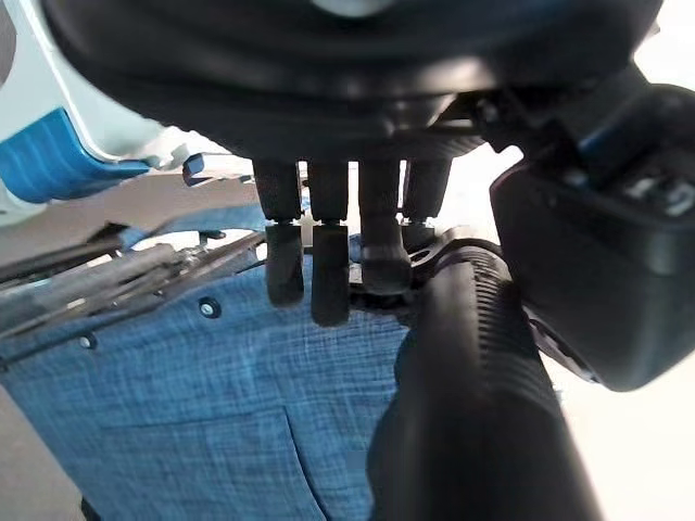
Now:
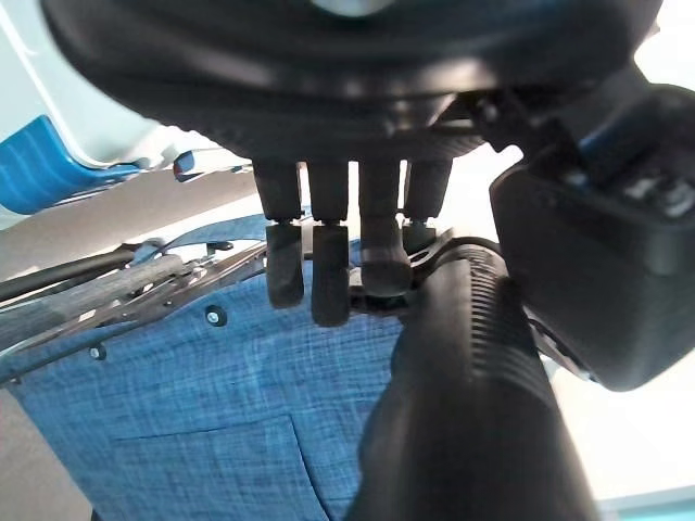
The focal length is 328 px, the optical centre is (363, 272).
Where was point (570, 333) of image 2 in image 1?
on the gripper
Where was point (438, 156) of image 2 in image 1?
on the gripper
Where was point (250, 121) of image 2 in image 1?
on the gripper
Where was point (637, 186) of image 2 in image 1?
on the gripper
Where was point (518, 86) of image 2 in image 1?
on the gripper
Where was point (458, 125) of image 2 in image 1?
on the gripper
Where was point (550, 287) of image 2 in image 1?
on the gripper
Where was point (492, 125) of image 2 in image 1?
on the gripper
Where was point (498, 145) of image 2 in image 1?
on the gripper
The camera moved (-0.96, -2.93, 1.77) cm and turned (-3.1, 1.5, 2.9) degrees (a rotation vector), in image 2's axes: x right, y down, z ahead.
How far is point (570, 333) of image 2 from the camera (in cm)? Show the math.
Same point in image 1: it moves with the camera, so can't triangulate
Depth by eye: about 7.2 cm
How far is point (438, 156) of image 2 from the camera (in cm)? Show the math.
Same point in image 1: it moves with the camera, so can't triangulate
Depth by eye: about 9.2 cm
